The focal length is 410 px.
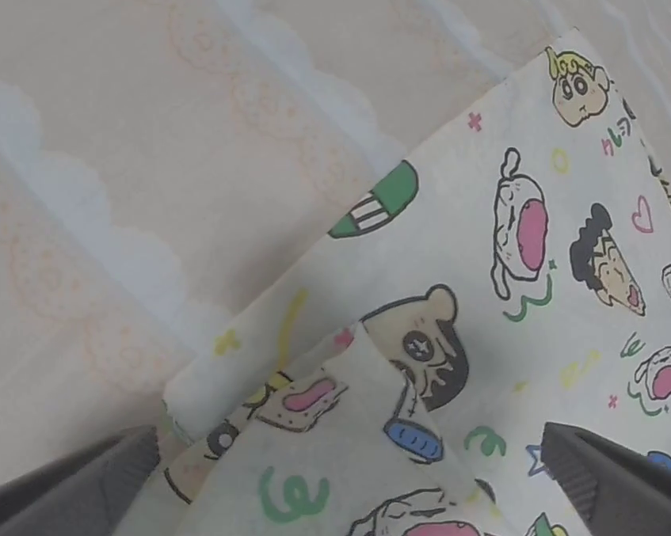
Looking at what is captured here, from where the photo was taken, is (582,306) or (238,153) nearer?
(238,153)

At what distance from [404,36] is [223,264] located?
10.6 cm

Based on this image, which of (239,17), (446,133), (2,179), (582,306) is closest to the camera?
(2,179)

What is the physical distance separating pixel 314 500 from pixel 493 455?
7.5 centimetres

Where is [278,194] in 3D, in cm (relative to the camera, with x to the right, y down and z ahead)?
(-1.6, -2.1, 11.6)

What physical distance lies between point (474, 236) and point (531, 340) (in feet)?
0.16

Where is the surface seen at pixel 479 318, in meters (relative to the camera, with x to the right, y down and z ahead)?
(0.050, 0.018, 0.138)

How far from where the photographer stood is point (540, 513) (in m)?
0.15

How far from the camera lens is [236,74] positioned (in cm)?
11.3

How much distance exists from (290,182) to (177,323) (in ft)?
0.17

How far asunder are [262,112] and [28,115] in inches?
2.61

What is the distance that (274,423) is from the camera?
101mm

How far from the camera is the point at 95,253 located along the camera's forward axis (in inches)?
3.79

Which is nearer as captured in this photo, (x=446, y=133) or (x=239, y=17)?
(x=239, y=17)

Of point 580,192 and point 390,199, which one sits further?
point 580,192

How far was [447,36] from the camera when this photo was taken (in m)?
0.15

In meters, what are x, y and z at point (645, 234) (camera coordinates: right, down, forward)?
(0.169, -0.016, 0.189)

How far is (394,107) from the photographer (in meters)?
0.13

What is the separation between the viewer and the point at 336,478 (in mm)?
106

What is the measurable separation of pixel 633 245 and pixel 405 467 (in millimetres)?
167

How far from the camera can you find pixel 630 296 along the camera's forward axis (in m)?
0.18

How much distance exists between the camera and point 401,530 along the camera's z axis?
11.2 cm

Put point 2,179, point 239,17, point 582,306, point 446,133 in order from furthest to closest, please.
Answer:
point 582,306, point 446,133, point 239,17, point 2,179
